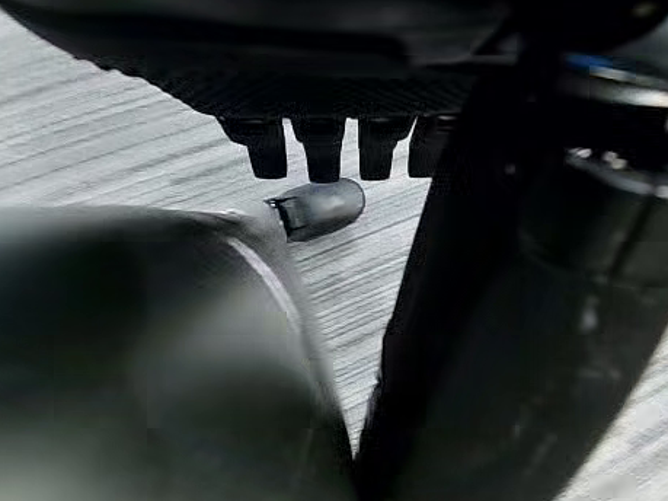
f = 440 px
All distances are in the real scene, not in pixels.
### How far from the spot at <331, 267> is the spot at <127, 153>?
0.309 m.

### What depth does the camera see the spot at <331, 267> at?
0.615 m.

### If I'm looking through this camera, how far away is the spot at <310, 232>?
0.590 m.

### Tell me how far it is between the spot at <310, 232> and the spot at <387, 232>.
0.116 m.

